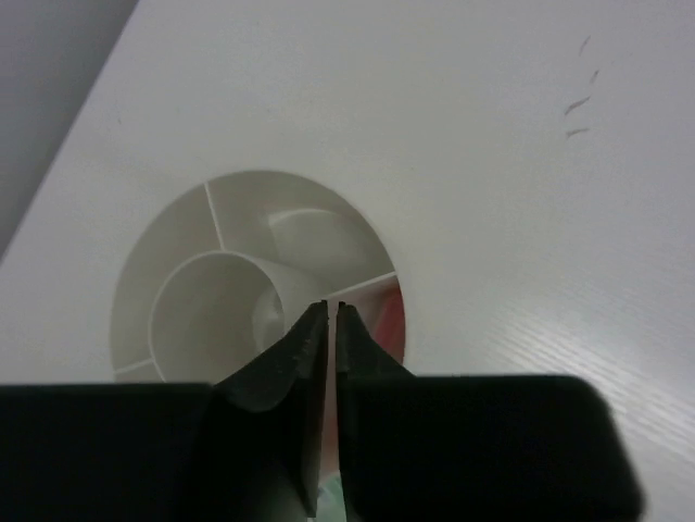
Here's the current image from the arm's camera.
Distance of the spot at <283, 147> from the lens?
304mm
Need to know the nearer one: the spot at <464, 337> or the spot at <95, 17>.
The spot at <464, 337>
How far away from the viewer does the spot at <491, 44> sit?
280mm
